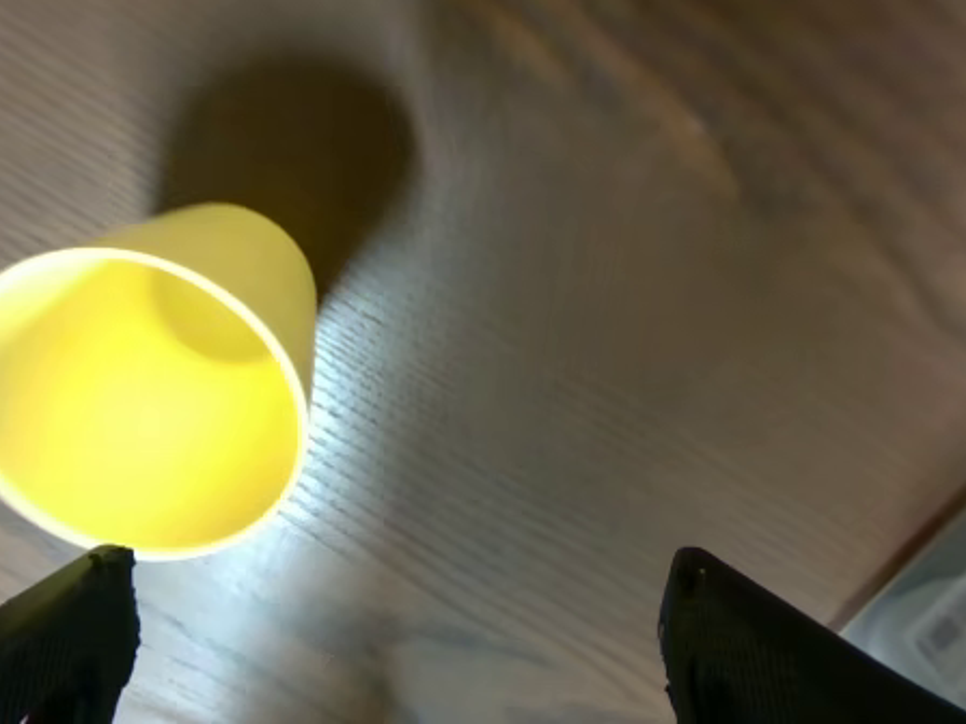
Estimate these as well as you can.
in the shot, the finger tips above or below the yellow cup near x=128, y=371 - below
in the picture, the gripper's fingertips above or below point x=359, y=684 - above
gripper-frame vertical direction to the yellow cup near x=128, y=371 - down
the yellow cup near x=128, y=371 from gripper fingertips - 5 inches
